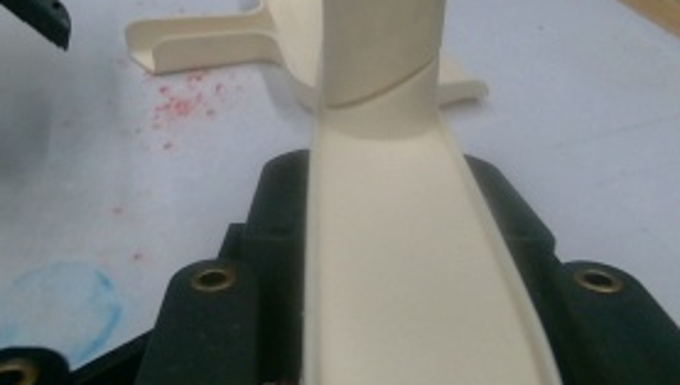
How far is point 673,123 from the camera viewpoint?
286 millimetres

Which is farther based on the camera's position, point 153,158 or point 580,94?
point 580,94

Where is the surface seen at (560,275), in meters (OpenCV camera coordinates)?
(0.030, 0.011, 0.073)

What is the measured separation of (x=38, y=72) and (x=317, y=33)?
0.551 feet

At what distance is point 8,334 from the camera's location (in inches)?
7.27

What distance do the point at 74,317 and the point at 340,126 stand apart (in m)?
0.141

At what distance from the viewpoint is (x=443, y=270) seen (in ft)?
0.251

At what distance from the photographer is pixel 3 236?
21.6cm

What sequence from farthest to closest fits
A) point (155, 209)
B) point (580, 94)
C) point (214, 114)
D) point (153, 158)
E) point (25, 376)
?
1. point (580, 94)
2. point (214, 114)
3. point (153, 158)
4. point (155, 209)
5. point (25, 376)

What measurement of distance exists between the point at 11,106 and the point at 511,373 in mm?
298

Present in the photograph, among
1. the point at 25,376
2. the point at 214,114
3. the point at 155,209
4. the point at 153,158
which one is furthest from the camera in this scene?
the point at 214,114

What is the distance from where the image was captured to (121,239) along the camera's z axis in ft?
0.712

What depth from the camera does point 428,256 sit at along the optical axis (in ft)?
0.259

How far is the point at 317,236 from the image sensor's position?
0.273 feet

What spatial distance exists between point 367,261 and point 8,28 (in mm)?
356

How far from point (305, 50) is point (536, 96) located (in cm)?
13.9

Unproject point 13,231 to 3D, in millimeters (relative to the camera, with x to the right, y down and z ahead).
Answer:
(-135, 16, 218)

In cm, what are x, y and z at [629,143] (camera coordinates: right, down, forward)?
(14.8, -2.5, 27.4)

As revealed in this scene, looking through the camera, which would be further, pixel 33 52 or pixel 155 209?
pixel 33 52

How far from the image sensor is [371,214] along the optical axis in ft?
0.284

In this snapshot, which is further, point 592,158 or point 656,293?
point 592,158

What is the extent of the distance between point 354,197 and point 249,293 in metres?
0.027

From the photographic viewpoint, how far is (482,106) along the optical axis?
0.957 ft
